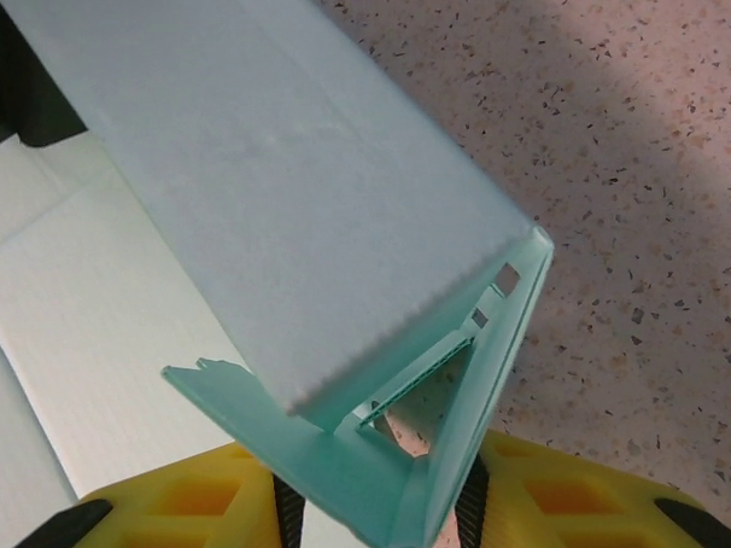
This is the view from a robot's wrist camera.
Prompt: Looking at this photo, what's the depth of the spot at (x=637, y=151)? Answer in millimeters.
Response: ~154mm.

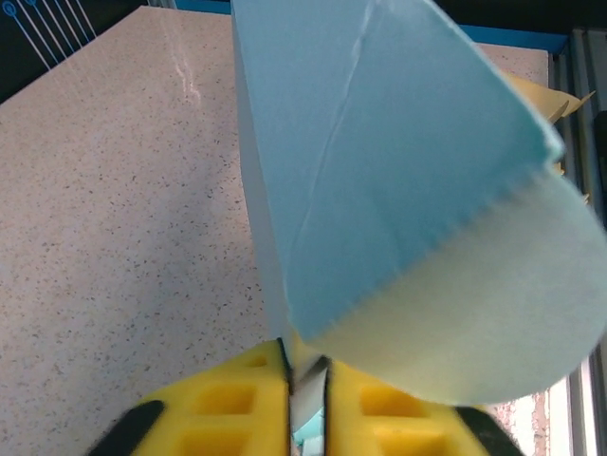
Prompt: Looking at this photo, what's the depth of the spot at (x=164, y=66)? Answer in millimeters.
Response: ~556mm.

